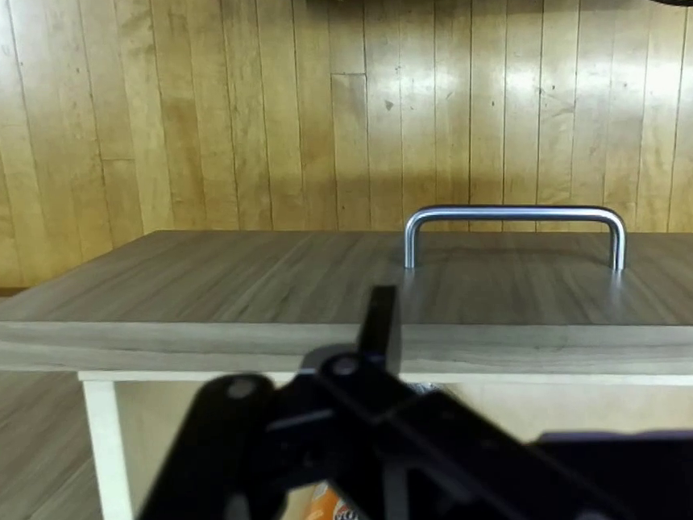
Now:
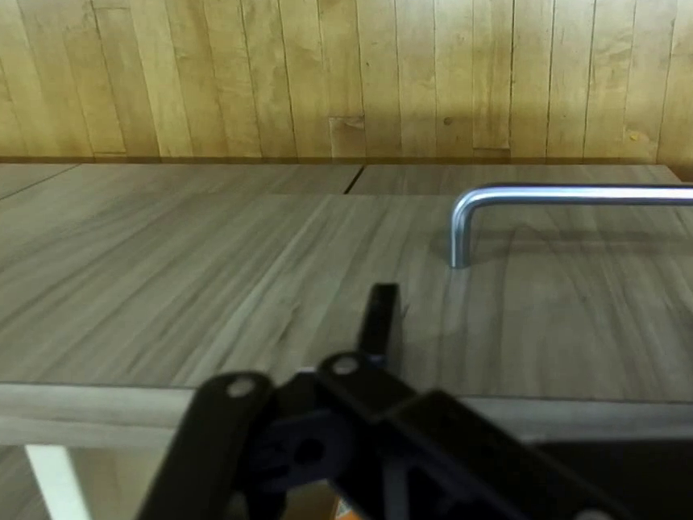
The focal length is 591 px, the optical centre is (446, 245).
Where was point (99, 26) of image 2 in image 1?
[104, 174]
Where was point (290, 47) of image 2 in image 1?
[276, 193]
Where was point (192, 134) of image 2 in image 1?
hidden
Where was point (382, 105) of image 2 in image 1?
hidden
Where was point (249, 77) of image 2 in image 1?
[237, 218]
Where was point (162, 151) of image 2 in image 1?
hidden
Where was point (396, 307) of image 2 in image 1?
on the gripper
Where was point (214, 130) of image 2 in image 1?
hidden
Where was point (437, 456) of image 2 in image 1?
on the gripper
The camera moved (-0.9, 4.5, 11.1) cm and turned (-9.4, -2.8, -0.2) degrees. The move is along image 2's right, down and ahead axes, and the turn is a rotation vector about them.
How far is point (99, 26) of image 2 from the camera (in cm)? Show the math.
Same point in image 1: (104, 174)
Lens distortion: small
Without the rotation = (104, 174) rotated by (9.4, 2.8, 0.2) degrees = (131, 75)
Disparity in y = 75 − 26 = 49 px
Pixels from centre = 75 − 245 = -170 px
Depth = (focal length × move down − pixels from centre × move ahead) ÷ disparity = (591 × 4.5 − (-170) × 11.1) ÷ 49 = (2659.5 − (-1887)) ÷ 49 = 4546.5 ÷ 49 = 92.8 cm
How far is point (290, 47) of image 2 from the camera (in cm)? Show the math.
Same point in image 1: (276, 193)
Lens distortion: small
Without the rotation = (276, 193) rotated by (9.4, 2.8, 0.2) degrees = (303, 94)
Disparity in y = 94 − 47 = 47 px
Pixels from centre = 94 − 245 = -151 px
Depth = (focal length × move down − pixels from centre × move ahead) ÷ disparity = (591 × 4.5 − (-151) × 11.1) ÷ 47 = (2659.5 − (-1676.1)) ÷ 47 = 4335.6 ÷ 47 = 92.2 cm
